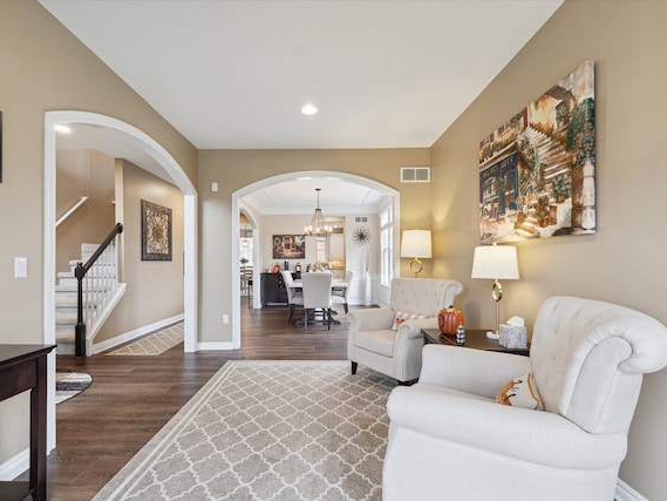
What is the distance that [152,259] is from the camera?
17.7ft

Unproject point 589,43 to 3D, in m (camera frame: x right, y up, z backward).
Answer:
(1.40, 1.13, -1.82)

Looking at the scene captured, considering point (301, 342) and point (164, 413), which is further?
point (301, 342)

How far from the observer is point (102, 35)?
7.18 feet

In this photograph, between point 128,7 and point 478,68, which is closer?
point 128,7

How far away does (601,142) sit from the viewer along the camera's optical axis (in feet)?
5.65

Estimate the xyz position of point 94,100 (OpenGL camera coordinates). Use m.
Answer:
(-1.84, 1.15, -2.38)

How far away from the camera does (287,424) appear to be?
2382 mm

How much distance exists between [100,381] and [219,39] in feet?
11.0

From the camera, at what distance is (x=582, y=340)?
1238mm

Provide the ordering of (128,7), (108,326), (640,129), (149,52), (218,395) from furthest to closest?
(108,326)
(218,395)
(149,52)
(128,7)
(640,129)

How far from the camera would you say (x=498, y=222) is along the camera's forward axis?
2682 millimetres

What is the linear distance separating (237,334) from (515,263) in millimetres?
3515

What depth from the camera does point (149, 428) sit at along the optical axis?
230 cm

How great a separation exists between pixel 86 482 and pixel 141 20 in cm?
283

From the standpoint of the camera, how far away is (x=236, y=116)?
3.44m

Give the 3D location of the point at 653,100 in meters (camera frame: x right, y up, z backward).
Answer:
(1.42, 0.67, -1.48)

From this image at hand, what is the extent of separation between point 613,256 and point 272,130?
3.37m

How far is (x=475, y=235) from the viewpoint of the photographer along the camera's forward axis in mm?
3192

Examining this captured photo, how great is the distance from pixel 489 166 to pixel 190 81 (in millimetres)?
2715

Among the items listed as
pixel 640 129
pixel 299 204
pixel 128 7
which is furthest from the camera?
pixel 299 204

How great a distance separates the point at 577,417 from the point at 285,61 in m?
2.77

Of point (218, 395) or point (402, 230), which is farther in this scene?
point (402, 230)
